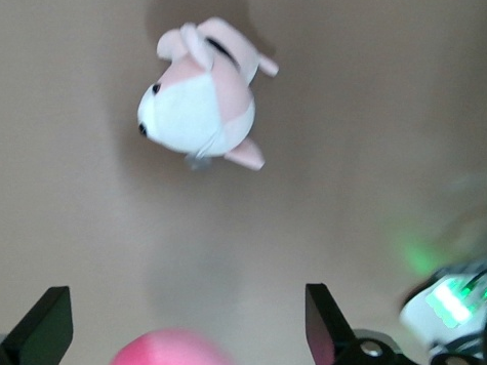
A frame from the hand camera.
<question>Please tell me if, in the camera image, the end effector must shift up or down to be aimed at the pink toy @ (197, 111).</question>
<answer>Up.</answer>
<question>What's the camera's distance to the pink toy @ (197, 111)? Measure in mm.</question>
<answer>352 mm.</answer>
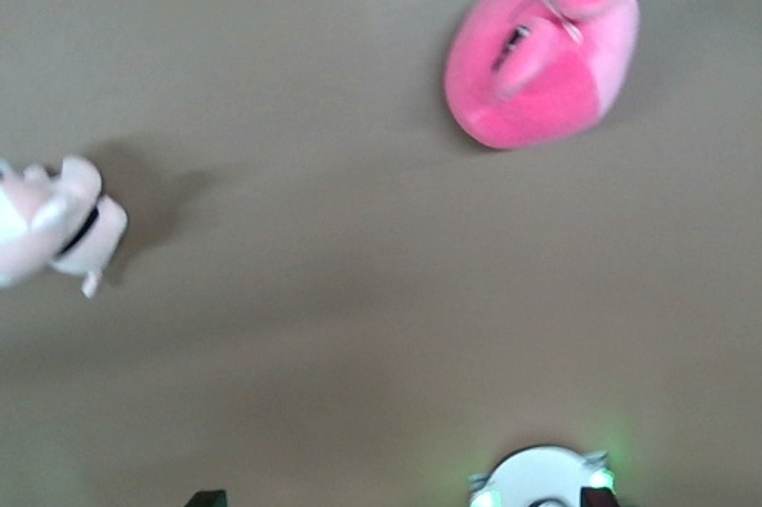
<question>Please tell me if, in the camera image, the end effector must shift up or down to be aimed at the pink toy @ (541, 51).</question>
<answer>Up.</answer>
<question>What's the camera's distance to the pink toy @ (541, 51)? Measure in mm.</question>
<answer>483 mm.</answer>
